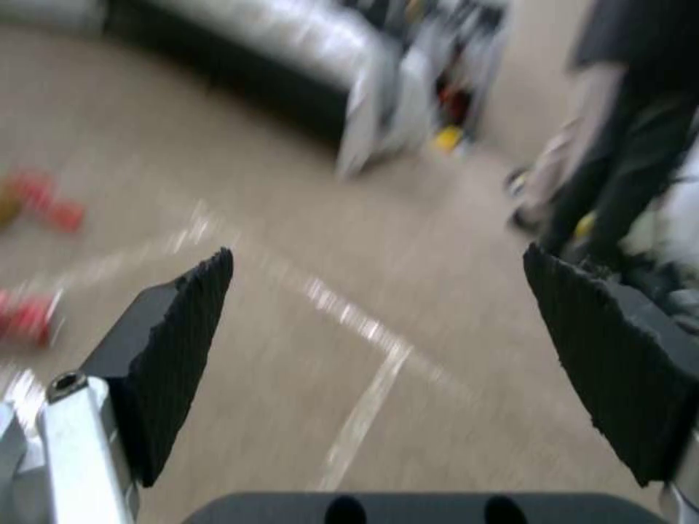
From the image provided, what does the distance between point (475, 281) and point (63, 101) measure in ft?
5.921

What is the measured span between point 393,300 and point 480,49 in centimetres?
440.9

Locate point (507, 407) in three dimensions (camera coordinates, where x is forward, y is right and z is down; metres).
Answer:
(0.926, 0.415, 0.286)

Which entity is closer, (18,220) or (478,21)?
(18,220)

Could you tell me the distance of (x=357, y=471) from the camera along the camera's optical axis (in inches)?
25.59

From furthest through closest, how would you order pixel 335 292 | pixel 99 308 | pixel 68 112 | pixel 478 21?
pixel 478 21
pixel 68 112
pixel 335 292
pixel 99 308

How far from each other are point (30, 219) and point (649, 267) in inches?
117.42

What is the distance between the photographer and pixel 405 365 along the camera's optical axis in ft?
3.007

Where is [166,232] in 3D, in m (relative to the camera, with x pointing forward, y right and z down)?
(1.014, -0.530, -0.065)

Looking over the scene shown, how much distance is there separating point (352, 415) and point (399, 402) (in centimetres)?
13.1

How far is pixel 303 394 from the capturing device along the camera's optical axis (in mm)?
743

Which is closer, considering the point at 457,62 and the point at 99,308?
the point at 99,308

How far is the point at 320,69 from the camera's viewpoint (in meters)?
1.832

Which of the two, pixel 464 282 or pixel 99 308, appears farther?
pixel 464 282

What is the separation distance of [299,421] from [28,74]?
180.6cm

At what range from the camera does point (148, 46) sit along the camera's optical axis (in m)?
2.308

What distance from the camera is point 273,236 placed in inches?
46.91

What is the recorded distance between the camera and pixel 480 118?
5.054 metres

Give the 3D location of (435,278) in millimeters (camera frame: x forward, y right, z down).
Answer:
(1363, 329, 46)

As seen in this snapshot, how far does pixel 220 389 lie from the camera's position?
27.09 inches

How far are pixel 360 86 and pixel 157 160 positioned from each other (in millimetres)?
965

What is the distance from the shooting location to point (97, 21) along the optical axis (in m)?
2.308

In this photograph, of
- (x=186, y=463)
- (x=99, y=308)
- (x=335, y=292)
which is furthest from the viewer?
(x=335, y=292)
